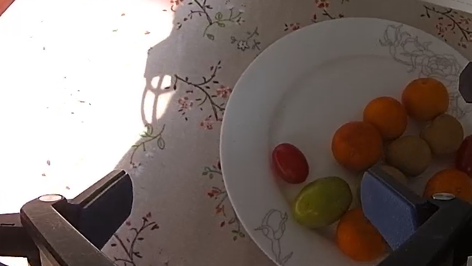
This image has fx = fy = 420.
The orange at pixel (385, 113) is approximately 2.9 centimetres in width.
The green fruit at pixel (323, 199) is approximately 3.6 centimetres in width.
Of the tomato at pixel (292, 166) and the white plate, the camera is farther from the white plate.
